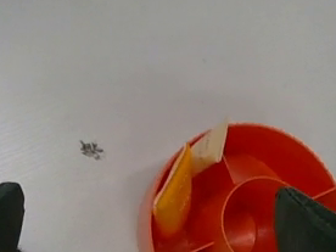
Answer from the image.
Operator: Give me the direct distance from the spot at (250, 194) to the orange holder at (252, 224). Use cm.
Robot: 6.4 centimeters
Operator: Given the spot at (274, 188) and the orange holder at (252, 224), return the one farther from the camera.
Robot: the orange holder at (252, 224)
Operator: Range to the spot at (250, 194) (cm)?
Robot: 34.4 centimeters
Operator: What depth would a depth sensor at the camera report for the spot at (30, 43) (cm)?
Robot: 42.9 centimeters
Operator: Of the two, the spot at (262, 97) and the spot at (38, 178), which is closest to the camera?
Robot: the spot at (38, 178)
Operator: the depth at the spot at (33, 35) (cm)?
Robot: 43.2 centimeters
